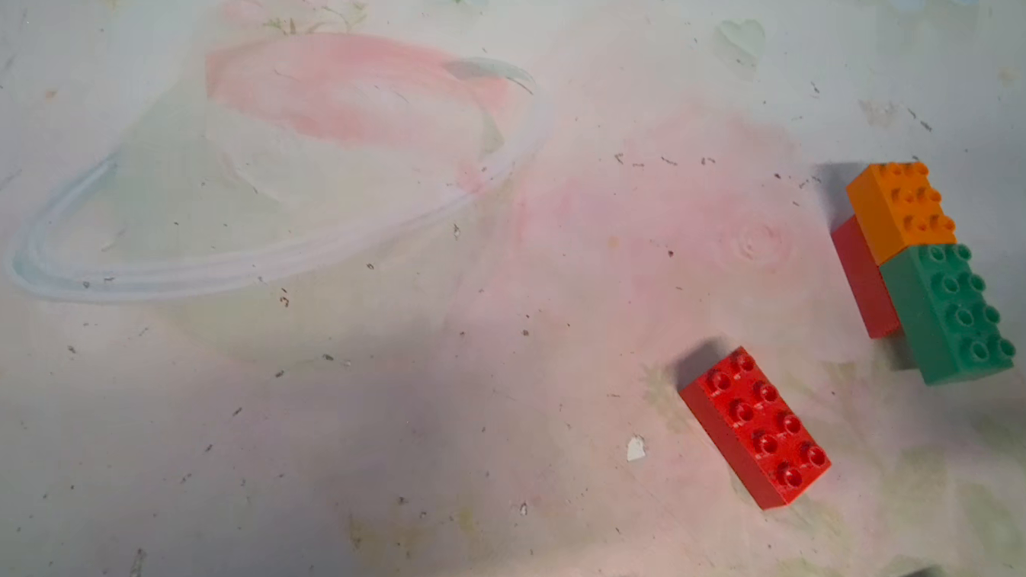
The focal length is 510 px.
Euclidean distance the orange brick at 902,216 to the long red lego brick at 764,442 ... 14 centimeters
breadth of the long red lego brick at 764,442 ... 4 centimeters
